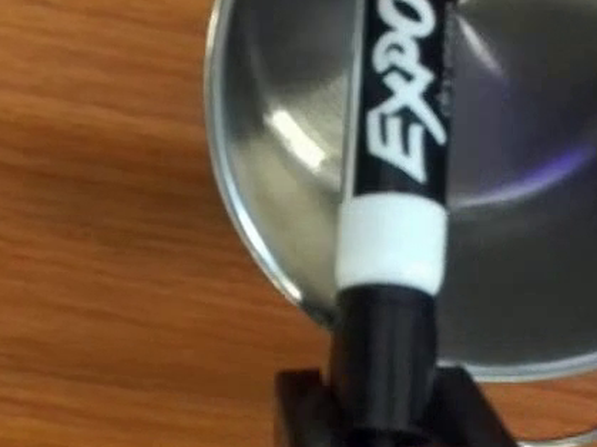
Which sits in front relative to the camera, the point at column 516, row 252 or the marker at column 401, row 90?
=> The marker at column 401, row 90.
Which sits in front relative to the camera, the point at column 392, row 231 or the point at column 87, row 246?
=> The point at column 392, row 231.
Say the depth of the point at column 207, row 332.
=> 9.5 inches.
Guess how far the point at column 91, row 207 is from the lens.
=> 9.0 inches.
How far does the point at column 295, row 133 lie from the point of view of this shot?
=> 8.5 inches.
